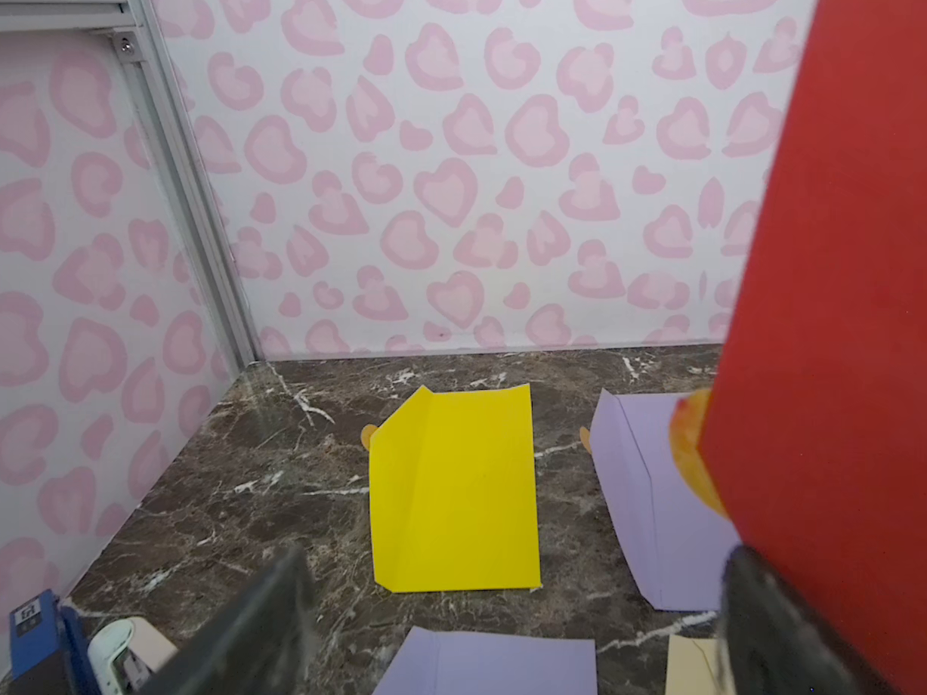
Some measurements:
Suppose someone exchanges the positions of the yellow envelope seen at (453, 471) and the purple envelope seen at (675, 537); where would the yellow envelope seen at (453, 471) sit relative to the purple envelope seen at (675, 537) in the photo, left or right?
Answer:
Right
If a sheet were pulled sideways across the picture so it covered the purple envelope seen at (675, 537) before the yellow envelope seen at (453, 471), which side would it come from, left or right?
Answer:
Right
